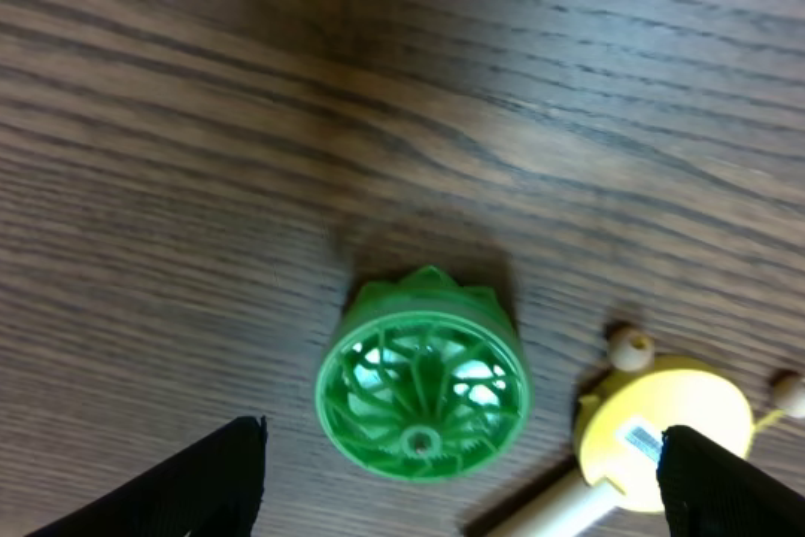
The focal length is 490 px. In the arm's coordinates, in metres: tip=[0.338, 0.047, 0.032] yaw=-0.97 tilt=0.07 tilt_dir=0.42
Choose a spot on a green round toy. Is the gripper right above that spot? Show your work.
Green round toy: pixel (422, 393)
Spot straight below the gripper: (460, 401)
Error right in the picture ~ -0.008 m
Error up in the picture ~ 0.003 m
Picture right, in the arm's axes = (cos(yaw), sin(yaw)) = (cos(-0.97), sin(-0.97)) = (0.565, -0.825)
Picture up, in the arm's axes = (-sin(yaw), cos(yaw)) = (0.825, 0.565)
Move = error right * picture right + error up * picture up = -0.008 * (0.565, -0.825) + 0.003 * (0.825, 0.565) = (-0.002, 0.008) m
New position = tip + move = (0.338, 0.047) + (-0.002, 0.008) = (0.336, 0.055) m
Length of the move = sqrt((-0.002)**2 + 0.008**2) = 0.008 m
Lined up (within 0.02 m)? 0.008 < 0.02, so yes
